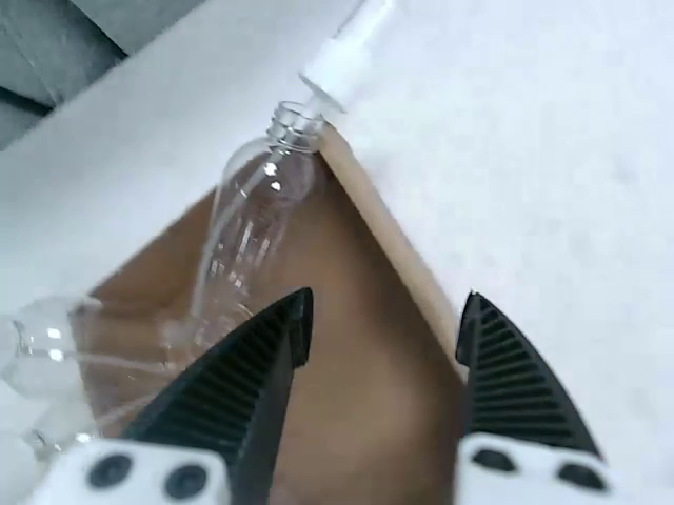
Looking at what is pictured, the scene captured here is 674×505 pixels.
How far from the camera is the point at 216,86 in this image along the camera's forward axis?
0.302 meters

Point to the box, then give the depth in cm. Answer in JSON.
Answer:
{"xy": [385, 226], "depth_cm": 17.9}

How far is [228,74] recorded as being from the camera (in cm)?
30.1

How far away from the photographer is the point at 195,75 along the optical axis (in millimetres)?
313

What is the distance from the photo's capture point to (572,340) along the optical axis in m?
0.188

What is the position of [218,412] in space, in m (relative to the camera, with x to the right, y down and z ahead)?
(-0.024, 0.031, 0.091)

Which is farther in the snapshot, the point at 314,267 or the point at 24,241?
the point at 24,241

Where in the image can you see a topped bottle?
[248, 226]

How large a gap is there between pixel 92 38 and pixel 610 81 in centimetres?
34.4

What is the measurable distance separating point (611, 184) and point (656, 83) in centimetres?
4.6

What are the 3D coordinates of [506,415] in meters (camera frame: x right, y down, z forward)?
(0.030, 0.030, 0.088)

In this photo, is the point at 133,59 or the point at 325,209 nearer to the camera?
the point at 325,209

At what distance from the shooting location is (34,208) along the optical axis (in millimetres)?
349

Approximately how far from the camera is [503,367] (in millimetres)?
102

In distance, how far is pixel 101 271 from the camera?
0.305m

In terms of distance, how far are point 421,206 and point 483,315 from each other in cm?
10.8

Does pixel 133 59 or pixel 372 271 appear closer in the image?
pixel 372 271

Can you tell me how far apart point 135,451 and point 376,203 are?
0.415 feet

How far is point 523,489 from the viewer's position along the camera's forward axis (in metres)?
0.069
